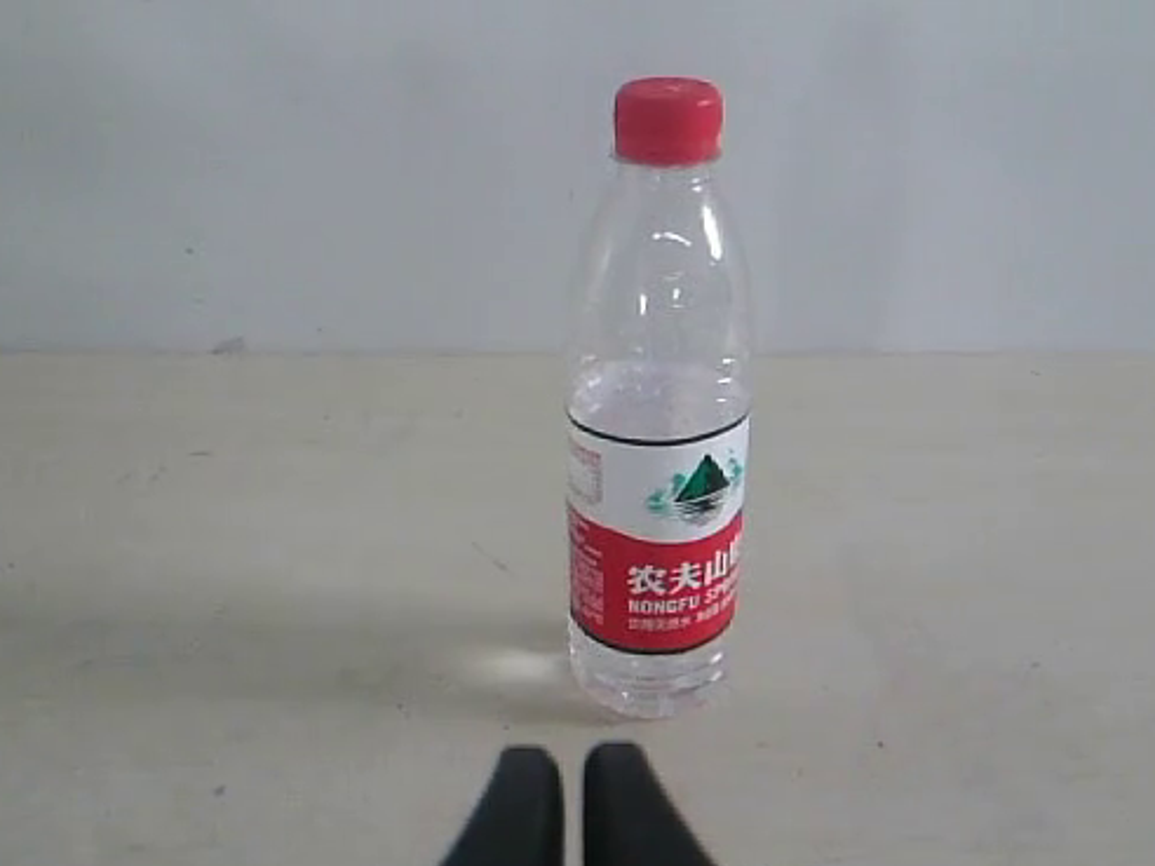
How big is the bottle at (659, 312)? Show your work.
True size: about 22.6 cm
Endpoints: (659, 78), (659, 716)
Apparent size = 716 - 78 = 638 px
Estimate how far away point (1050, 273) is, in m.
0.670
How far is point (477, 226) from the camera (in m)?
0.659
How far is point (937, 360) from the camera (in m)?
0.699
